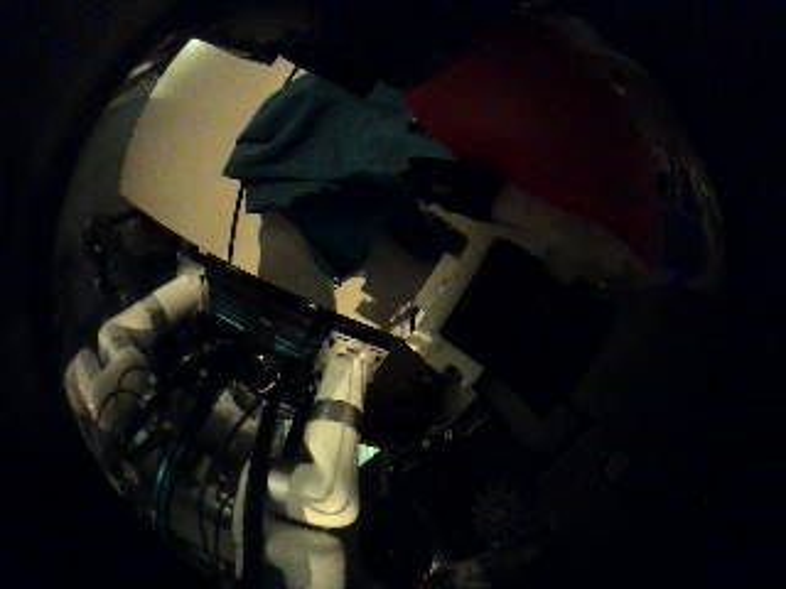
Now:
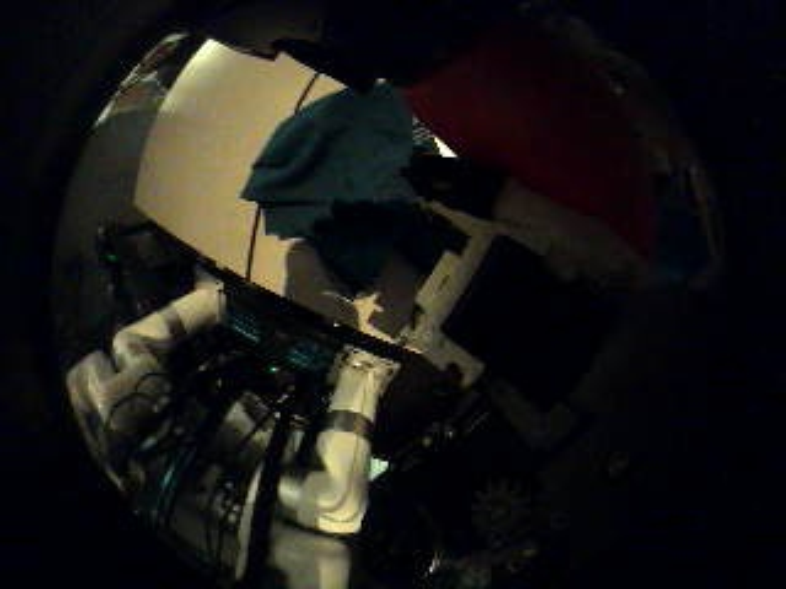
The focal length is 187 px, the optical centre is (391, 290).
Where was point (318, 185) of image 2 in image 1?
[302, 161]
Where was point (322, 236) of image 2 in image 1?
[306, 215]
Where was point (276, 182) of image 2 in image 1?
[258, 158]
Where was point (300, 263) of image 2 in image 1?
[282, 243]
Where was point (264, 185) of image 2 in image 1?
[245, 160]
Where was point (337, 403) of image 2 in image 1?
[324, 392]
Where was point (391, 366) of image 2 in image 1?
[379, 354]
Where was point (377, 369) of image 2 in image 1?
[363, 355]
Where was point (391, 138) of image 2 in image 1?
[381, 113]
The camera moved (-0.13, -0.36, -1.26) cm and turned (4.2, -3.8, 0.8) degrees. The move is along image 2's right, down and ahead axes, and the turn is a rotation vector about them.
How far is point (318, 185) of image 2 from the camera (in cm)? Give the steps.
In image 1: (302, 161)
Lens distortion: too large to triangulate
Depth by eye: about 20.9 cm
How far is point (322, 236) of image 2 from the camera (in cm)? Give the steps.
In image 1: (306, 215)
Lens distortion: too large to triangulate
Depth by eye: about 23.7 cm
